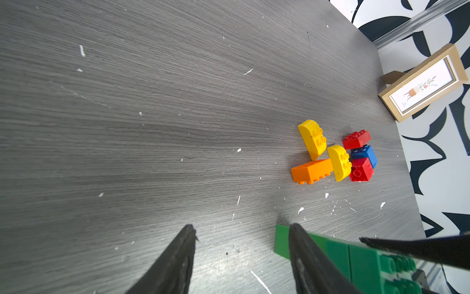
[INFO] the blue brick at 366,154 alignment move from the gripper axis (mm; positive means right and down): [+269, +93]
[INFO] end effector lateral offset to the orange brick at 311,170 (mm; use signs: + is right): +102
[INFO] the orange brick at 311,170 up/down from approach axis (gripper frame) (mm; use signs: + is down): +51
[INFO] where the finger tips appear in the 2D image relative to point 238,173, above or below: below
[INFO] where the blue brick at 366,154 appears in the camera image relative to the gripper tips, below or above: above
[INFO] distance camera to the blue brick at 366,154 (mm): 349
